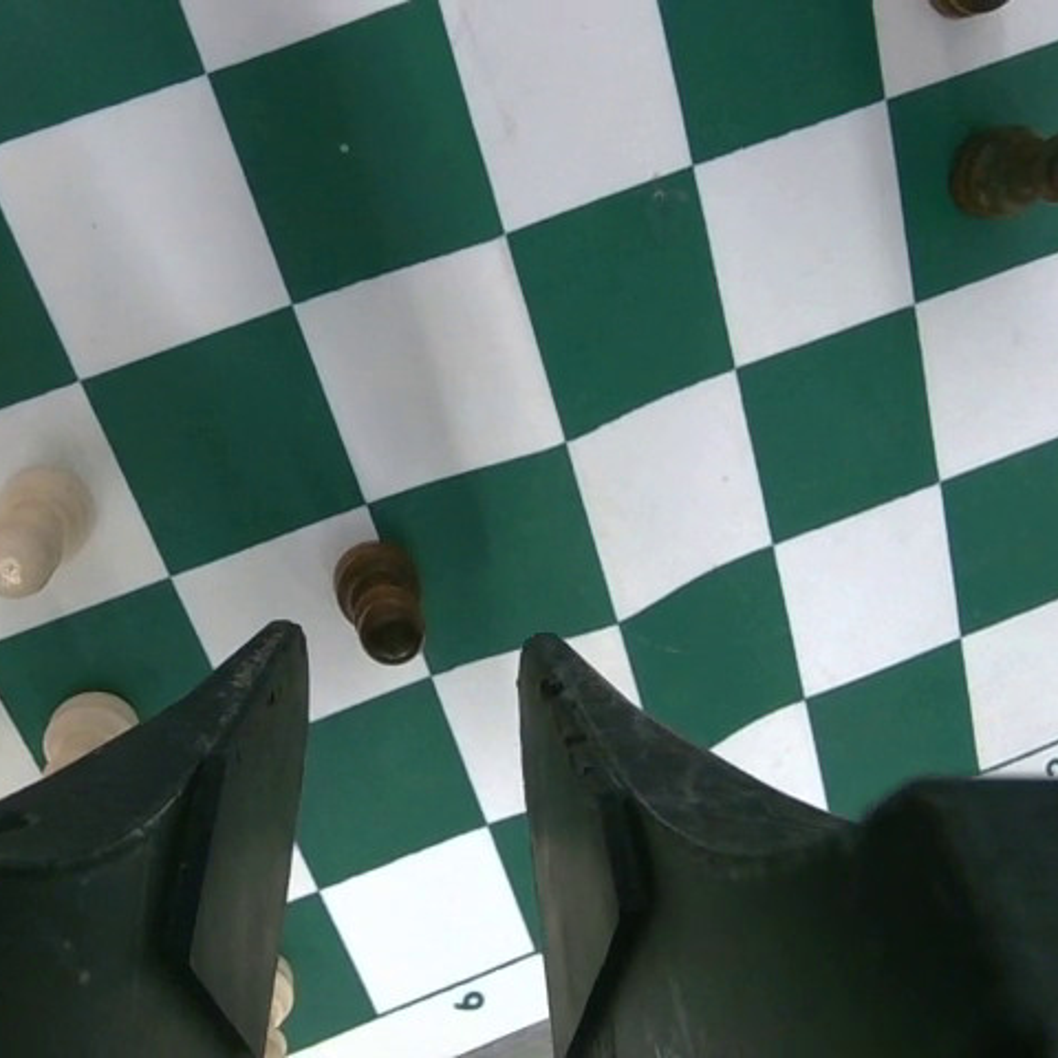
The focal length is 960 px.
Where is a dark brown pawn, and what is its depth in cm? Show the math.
Position in the image: (1019, 170)
Edges: (1035, 132), (1044, 202)
Span in the image = sqrt((1044 - 1035)**2 + (202 - 132)**2) = 71 px
Physical span ~ 1.2 cm
Depth = focal length * physical span / span in the image = 960 * 1.2 / 71 = 16.2 cm
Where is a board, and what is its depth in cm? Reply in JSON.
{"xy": [512, 285], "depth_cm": 16.3}
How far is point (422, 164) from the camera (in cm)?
15.5
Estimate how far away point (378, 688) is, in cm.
18.3
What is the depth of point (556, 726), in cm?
10.2
